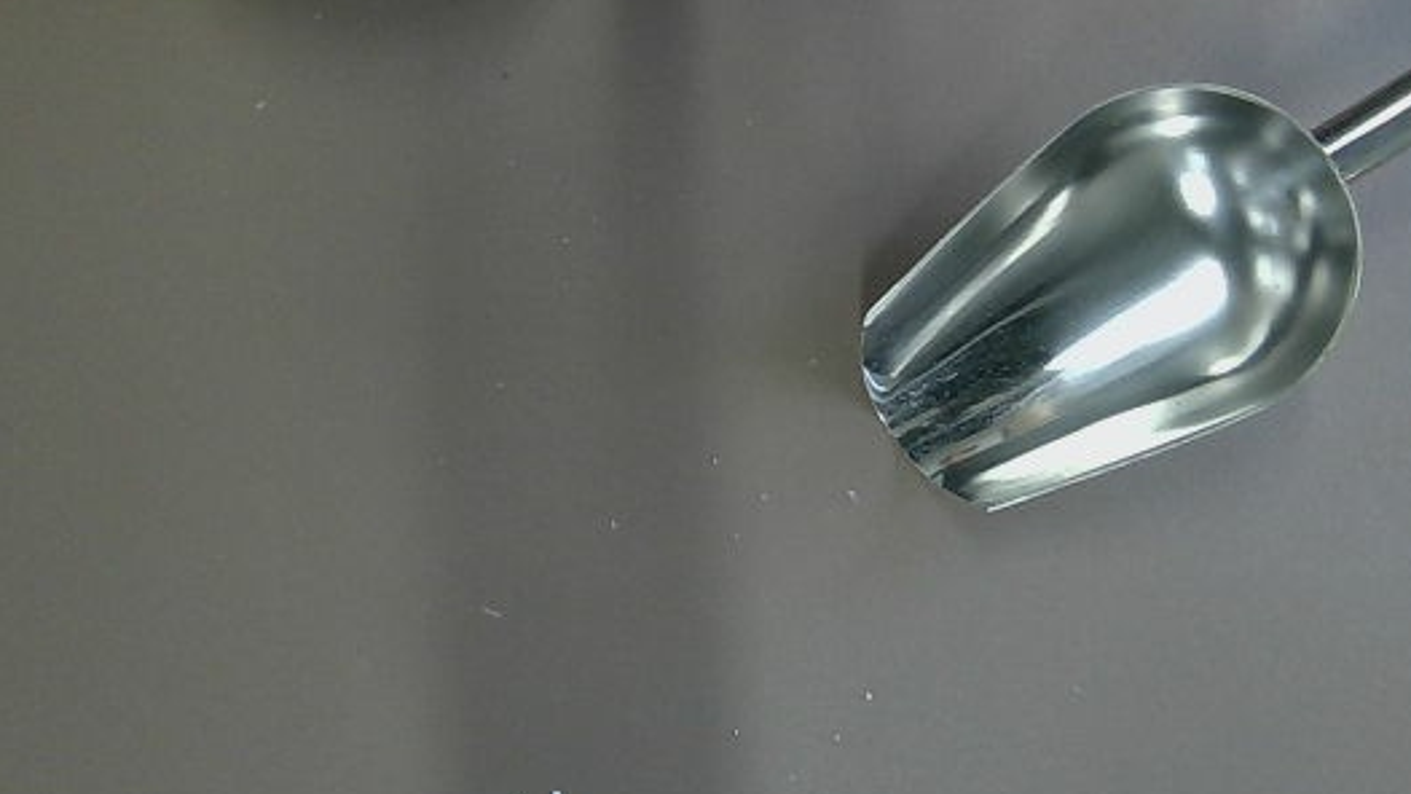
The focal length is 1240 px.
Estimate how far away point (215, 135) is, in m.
0.39
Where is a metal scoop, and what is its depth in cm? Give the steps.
Pixel: (1157, 272)
Edges: (1171, 85), (1350, 306)
Size in the image = sqrt((1350 - 1171)**2 + (306 - 85)**2) = 284 px
Real size ~ 7.9 cm
Depth = focal length * real size / size in the image = 1240 * 7.9 / 284 = 34.5 cm
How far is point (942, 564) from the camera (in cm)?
38.6
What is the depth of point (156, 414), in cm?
39.0
